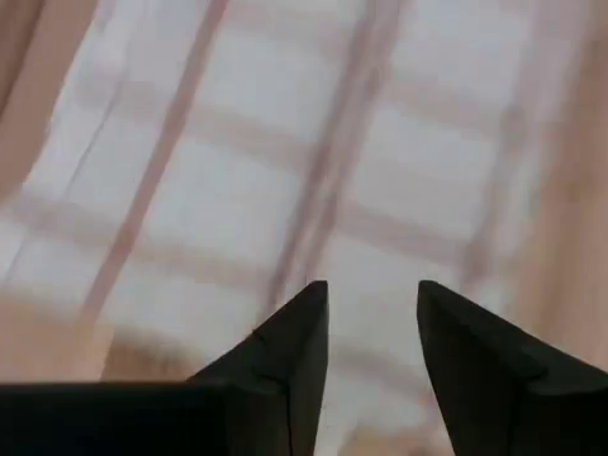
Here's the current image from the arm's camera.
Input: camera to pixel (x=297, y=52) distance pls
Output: Roughly 19.4 cm
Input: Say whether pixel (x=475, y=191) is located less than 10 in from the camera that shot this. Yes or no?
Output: Yes
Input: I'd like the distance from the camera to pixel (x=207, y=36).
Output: Roughly 19.3 cm
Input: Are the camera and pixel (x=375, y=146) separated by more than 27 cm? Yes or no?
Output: No
